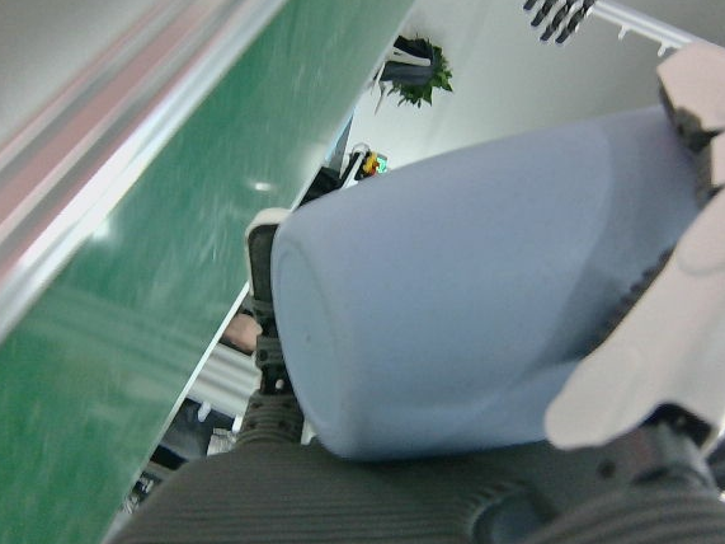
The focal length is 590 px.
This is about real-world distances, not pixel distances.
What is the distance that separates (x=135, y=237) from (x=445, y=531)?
220mm

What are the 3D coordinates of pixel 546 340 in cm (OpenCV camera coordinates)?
(3.9, 1.4, 12.3)

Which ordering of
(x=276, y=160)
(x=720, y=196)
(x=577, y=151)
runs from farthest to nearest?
(x=276, y=160) > (x=577, y=151) > (x=720, y=196)

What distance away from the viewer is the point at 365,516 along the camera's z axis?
0.296 feet

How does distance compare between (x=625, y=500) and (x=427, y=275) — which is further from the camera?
(x=427, y=275)

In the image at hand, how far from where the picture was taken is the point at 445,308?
0.13m

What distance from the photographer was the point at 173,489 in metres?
0.10

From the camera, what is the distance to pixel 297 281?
0.12 metres

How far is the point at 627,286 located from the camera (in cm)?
11.2

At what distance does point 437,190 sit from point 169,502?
0.276ft

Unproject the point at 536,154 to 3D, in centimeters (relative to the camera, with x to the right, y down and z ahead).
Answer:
(3.9, -2.6, 13.1)

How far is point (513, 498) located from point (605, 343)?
31 mm

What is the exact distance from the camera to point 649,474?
8.1cm

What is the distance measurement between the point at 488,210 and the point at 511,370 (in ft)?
0.12

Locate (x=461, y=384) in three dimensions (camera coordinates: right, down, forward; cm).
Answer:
(2.2, 2.5, 12.9)

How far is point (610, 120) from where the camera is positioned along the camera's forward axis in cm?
12.6

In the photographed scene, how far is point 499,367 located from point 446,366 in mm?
12

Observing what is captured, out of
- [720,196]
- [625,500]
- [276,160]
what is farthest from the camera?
[276,160]

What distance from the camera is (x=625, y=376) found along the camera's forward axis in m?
0.09

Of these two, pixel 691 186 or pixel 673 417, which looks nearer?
pixel 673 417

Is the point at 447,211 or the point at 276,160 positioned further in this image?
the point at 276,160

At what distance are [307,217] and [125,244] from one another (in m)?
0.16

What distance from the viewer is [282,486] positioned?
9.9 centimetres
